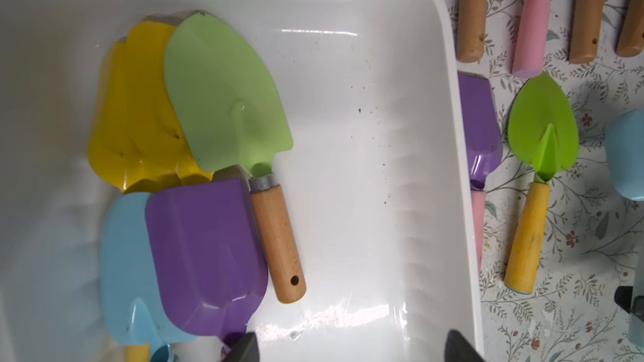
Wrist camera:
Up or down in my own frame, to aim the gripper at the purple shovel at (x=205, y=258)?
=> down
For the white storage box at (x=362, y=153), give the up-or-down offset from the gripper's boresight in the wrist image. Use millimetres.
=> 6 mm up
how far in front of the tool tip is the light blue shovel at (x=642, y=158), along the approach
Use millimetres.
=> 166 mm
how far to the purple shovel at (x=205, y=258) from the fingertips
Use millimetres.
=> 114 mm
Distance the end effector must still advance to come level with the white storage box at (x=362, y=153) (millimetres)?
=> 158 mm
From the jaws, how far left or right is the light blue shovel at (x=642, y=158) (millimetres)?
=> 256 mm to the right
